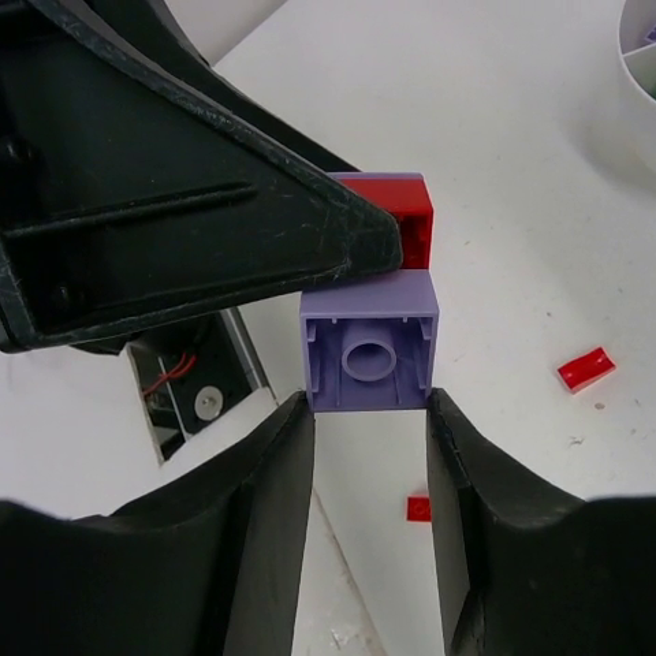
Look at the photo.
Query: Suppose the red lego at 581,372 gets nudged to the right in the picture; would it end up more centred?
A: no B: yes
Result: A
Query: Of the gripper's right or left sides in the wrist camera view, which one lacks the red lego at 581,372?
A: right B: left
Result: B
